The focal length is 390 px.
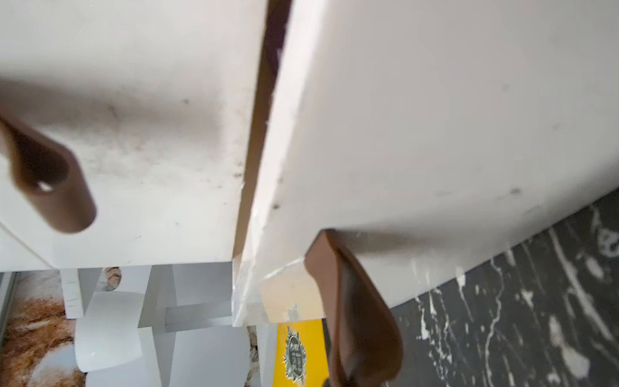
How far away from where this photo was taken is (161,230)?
0.168m

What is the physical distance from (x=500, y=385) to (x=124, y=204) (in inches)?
5.35

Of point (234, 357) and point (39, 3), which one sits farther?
point (234, 357)

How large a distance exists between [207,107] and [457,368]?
0.392 ft

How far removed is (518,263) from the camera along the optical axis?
11.1 cm

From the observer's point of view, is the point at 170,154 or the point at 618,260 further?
the point at 170,154

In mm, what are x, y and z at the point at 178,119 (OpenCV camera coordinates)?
(-32, -17, 101)

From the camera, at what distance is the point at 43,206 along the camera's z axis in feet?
0.279

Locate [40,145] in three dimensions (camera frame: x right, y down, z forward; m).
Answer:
(-0.051, -0.009, 0.082)

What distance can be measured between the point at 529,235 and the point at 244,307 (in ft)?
0.324

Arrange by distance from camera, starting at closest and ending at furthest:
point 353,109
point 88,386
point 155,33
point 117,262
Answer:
1. point 353,109
2. point 155,33
3. point 117,262
4. point 88,386

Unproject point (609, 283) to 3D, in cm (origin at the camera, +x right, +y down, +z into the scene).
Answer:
(6.8, 1.9, 8.3)

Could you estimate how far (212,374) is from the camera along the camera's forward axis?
0.701 meters

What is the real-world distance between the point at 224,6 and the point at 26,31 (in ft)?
0.114

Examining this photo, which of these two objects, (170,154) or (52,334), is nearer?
(170,154)

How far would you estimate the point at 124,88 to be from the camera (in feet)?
0.292

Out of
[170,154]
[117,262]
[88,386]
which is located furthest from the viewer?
[88,386]

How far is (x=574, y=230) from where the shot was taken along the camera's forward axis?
9.2 cm

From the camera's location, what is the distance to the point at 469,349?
0.438 ft

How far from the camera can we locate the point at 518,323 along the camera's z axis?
4.36 inches

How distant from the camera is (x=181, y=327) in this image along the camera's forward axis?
58.3 cm

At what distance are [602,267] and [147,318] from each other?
51.5 cm
